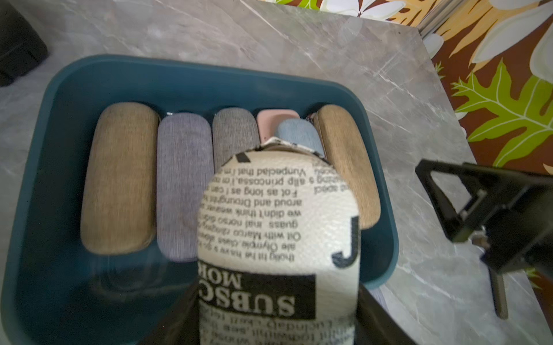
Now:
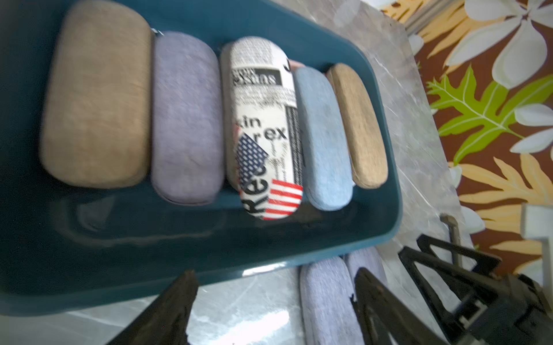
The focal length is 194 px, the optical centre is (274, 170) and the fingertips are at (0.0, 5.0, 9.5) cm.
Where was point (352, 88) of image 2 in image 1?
[337, 131]
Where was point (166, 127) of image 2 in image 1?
[165, 200]
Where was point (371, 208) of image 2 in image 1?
[374, 248]
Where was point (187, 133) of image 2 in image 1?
[182, 202]
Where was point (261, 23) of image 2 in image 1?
[246, 87]
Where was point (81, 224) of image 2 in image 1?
[111, 282]
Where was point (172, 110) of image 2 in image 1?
[170, 185]
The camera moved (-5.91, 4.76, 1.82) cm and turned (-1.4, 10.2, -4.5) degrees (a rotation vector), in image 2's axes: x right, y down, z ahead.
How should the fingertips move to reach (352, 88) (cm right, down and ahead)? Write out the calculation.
In image 1: (337, 131)
Lens distortion: small
Corrected for the turn = (337, 131) rotated by (1.4, -10.2, 4.5) degrees = (304, 131)
Disparity in x = 304 − 352 = -48 px
Pixels from centre = 304 − 274 = 30 px
Depth = (focal length × move right − pixels from centre × move ahead) ÷ disparity = (194 × (-5.91) − 30 × 1.82) ÷ (-48) = (-1146.54 − 54.6) ÷ (-48) = -1201.14 ÷ (-48) = 25.0 cm
Right of the camera ≈ 10.0 cm
Down from the camera ≈ -9.9 cm
From the fingertips = (right, down, depth) − fingertips = (10.0, -9.9, 25.0) − (0.0, 5.0, 9.5) = (10.0, -14.9, 15.5) cm
Between the fingers? no
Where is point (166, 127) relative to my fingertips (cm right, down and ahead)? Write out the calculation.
In image 1: (165, 200)
Lens distortion: small, but non-square pixels can throw off triangulation
Depth ≈ 15.8 cm
Right of the camera ≈ -8.9 cm
Down from the camera ≈ -3.3 cm
From the fingertips = (right, down, depth) − fingertips = (-8.9, -3.3, 15.8) − (0.0, 5.0, 9.5) = (-8.9, -8.3, 6.3) cm
Between the fingers? no
